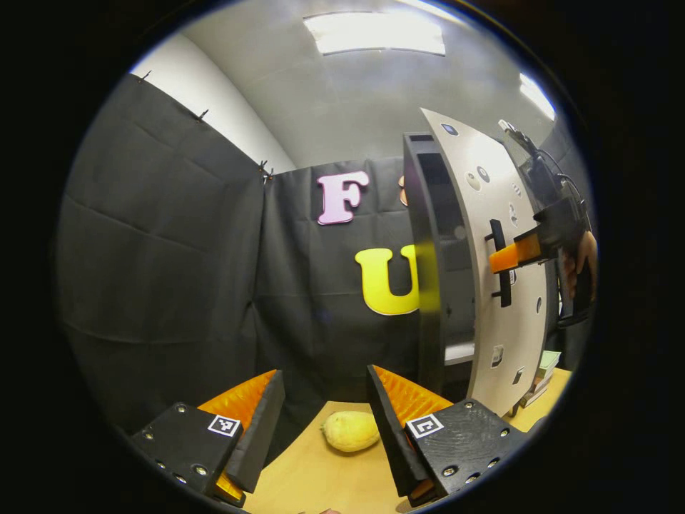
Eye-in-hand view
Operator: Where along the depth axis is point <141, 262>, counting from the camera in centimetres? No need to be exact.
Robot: 66 cm.
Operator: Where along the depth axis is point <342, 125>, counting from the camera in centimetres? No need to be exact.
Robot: 249 cm.
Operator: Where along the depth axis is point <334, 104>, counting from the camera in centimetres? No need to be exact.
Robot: 214 cm.
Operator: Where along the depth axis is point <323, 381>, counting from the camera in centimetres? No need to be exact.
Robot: 95 cm.
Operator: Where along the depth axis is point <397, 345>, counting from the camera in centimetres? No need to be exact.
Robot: 92 cm.
